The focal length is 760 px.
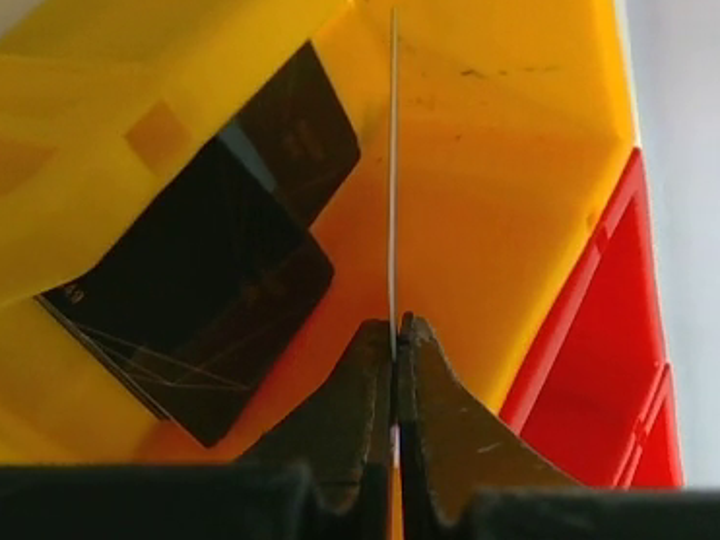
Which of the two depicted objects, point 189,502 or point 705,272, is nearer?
point 189,502

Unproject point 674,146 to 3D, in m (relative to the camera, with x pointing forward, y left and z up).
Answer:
(0.465, -0.198, 0.078)

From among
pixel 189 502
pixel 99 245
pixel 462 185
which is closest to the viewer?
pixel 189 502

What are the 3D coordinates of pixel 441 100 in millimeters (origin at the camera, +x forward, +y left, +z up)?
(229, -25, 52)

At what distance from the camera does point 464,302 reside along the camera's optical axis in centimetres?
19.0

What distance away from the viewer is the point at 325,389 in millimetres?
105

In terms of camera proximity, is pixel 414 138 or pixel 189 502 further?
pixel 414 138

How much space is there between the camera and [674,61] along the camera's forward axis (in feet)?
1.370

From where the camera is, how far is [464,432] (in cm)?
8.8

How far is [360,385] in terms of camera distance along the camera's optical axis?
0.347 ft

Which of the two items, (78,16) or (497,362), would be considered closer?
(78,16)

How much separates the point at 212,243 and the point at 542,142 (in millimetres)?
99

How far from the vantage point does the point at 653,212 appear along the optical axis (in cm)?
51.9

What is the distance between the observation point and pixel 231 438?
186mm

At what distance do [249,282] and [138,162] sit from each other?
98mm

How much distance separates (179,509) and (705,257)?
55.6cm

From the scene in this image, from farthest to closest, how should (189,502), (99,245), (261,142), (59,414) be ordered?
(261,142), (59,414), (99,245), (189,502)

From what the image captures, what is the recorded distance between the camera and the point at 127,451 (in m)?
0.185

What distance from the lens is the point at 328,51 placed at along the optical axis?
21.5 cm

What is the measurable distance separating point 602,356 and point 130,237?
19.8 centimetres

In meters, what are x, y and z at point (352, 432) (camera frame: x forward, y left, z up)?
(0.089, 0.001, -0.019)

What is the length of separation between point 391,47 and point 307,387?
10.2cm

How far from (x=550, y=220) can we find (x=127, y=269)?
0.106 metres
